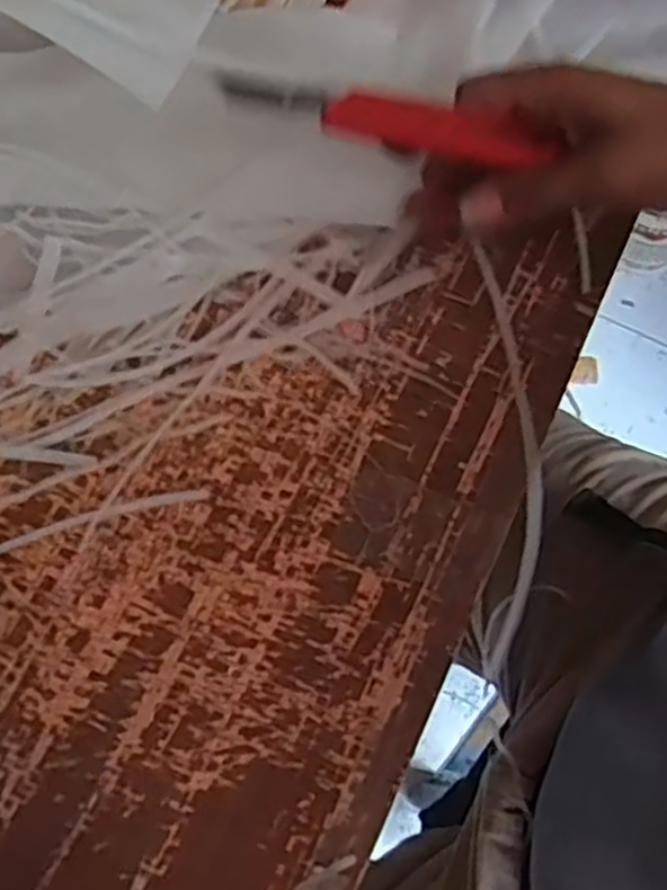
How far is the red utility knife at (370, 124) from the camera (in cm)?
41.2
